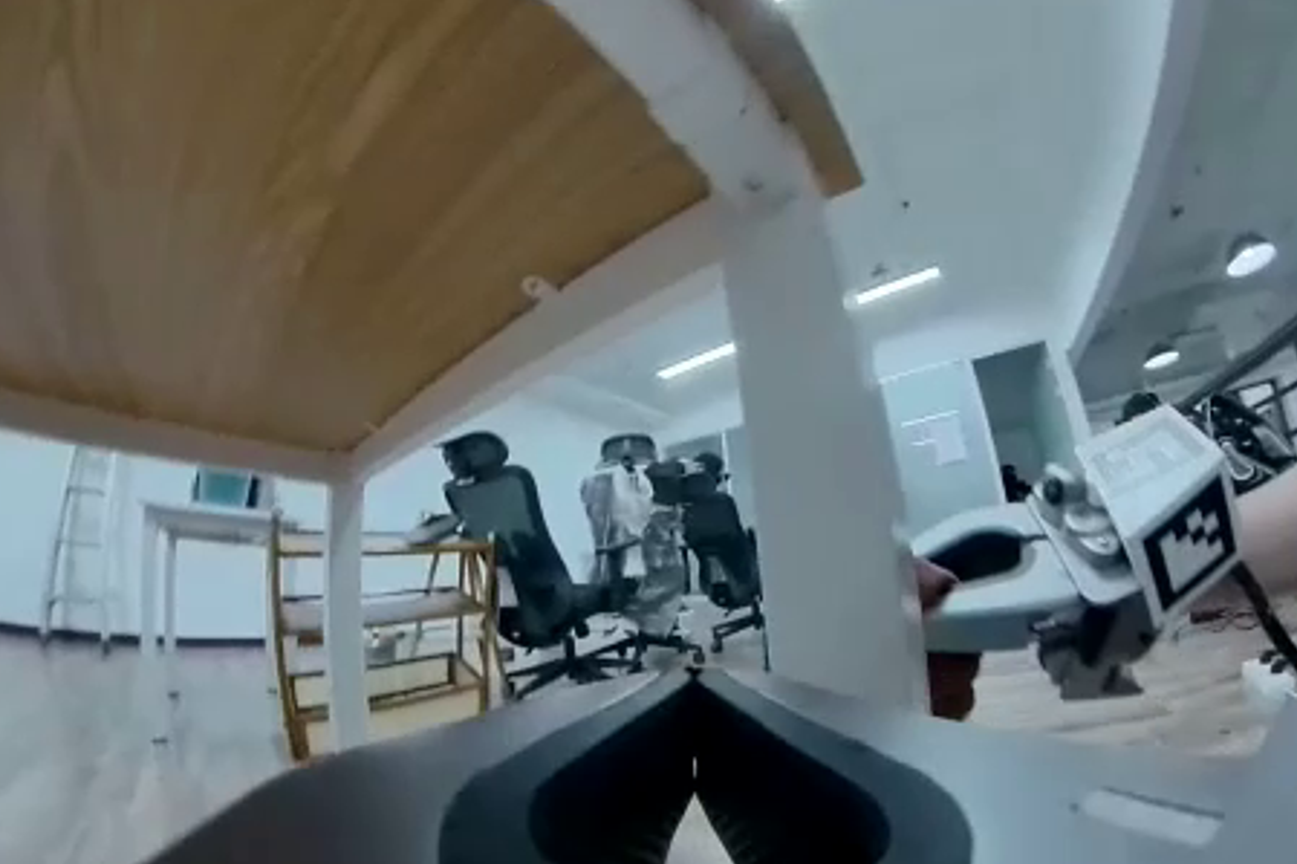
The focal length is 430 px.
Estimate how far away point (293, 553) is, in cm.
93.0
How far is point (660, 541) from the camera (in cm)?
217.6
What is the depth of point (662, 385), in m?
6.51
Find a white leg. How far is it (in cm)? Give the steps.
Location: (830, 553)
Edge pixels: (752, 464), (890, 447)
Apparent size = √((890 - 752)² + (464 - 447)²) = 139 px
True size ≈ 5.3 cm
Distance from the camera = focal length · true size / apparent size = 430 · 5.3 / 139 = 16.4 cm
